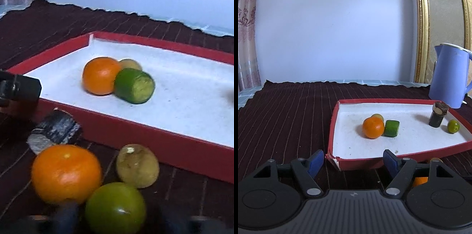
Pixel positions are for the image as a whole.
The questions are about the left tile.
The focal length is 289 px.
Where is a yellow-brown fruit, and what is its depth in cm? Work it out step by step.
Position in the image: (137, 166)
Endpoints: (116, 158), (158, 174)
Apparent span = sqrt((158 - 116)^2 + (174 - 158)^2) = 45 px
Physical span ≈ 2.9 cm
Depth = focal length * physical span / apparent span = 289 * 2.9 / 45 = 18.6 cm
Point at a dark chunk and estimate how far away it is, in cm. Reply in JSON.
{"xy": [55, 133], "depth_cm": 19.6}
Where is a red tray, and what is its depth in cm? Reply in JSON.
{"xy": [206, 156], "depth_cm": 18.5}
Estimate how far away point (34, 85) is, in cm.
18.6
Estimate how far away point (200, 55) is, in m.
0.336
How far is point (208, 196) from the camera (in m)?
0.183
